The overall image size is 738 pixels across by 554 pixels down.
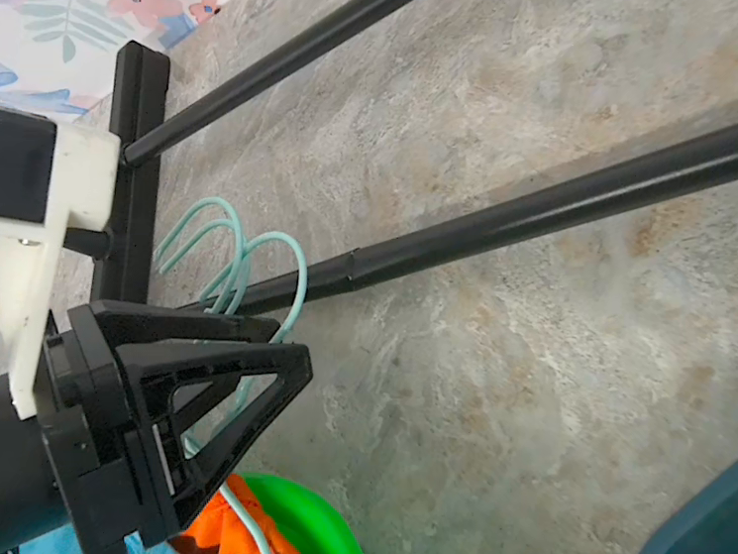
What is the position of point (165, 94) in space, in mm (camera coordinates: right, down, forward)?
(-192, -158, 605)

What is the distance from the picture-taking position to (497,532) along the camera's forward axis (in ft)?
1.018

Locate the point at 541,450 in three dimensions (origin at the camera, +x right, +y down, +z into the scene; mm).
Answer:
(75, 73, 307)

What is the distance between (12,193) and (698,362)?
258 mm

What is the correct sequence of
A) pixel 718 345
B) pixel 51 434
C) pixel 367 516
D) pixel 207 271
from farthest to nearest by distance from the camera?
pixel 207 271 > pixel 367 516 > pixel 718 345 > pixel 51 434

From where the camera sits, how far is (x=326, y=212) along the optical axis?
0.435m

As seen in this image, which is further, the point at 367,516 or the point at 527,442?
the point at 367,516

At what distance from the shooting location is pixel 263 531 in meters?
0.244

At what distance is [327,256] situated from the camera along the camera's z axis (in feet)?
1.386

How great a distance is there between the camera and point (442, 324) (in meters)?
0.356

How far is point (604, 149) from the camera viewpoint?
327mm

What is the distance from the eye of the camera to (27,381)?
198mm

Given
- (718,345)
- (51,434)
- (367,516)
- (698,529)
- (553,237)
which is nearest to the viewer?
(51,434)

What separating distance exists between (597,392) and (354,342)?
0.469 feet

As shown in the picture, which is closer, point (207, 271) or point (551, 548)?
point (551, 548)

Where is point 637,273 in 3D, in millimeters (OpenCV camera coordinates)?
(114, -1, 302)

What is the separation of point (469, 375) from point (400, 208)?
0.344 ft

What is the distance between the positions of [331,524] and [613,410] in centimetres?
13.0

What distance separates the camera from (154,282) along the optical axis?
0.543m

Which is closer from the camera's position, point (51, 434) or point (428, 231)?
point (51, 434)

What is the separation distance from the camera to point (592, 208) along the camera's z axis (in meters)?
0.294

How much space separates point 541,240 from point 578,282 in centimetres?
2.8

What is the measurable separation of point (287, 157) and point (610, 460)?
0.940 feet
